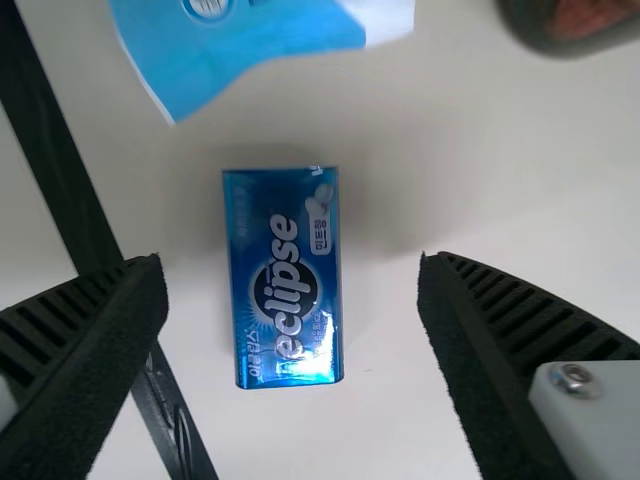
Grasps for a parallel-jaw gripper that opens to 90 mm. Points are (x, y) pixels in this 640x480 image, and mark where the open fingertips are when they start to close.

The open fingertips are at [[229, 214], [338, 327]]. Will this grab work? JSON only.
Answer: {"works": false, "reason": "too_narrow"}

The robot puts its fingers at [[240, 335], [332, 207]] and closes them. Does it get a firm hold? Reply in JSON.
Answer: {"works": false, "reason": "too_narrow"}

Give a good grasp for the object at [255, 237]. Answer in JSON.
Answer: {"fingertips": [[204, 276], [364, 268]]}

